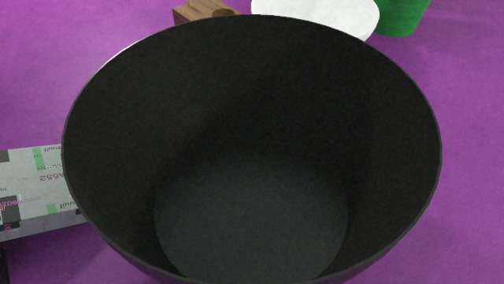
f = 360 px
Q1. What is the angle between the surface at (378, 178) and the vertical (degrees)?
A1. 19 degrees

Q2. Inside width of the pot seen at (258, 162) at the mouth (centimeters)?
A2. 21.9 centimeters

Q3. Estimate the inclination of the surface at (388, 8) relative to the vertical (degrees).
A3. 8 degrees

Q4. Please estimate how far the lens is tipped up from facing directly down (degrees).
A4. 42 degrees

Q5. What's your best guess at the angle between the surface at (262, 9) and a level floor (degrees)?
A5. 61 degrees

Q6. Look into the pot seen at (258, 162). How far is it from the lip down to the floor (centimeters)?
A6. 10.5 centimeters

